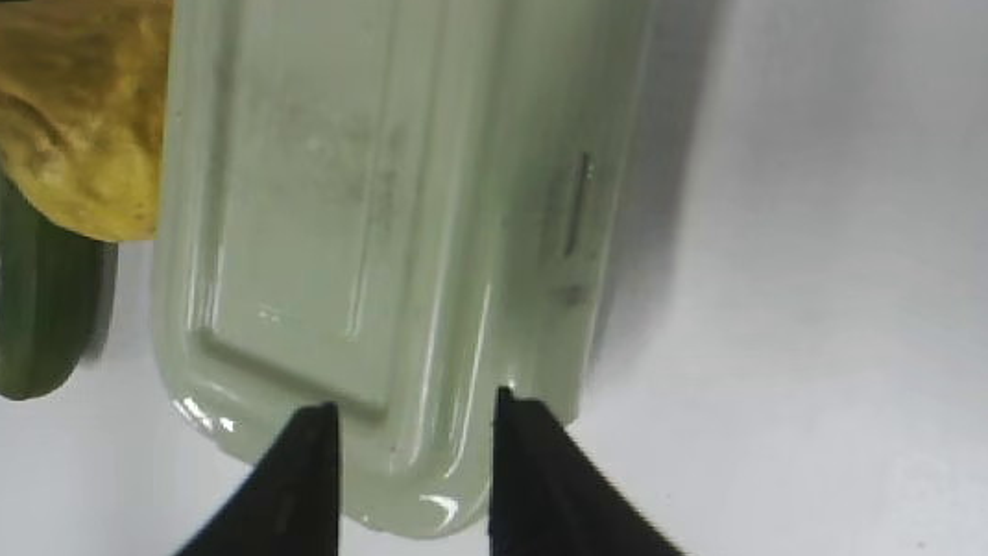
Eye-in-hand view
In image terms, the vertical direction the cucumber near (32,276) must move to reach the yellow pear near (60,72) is up.
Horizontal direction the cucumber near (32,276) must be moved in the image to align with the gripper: right.
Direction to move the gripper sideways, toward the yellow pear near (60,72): left.
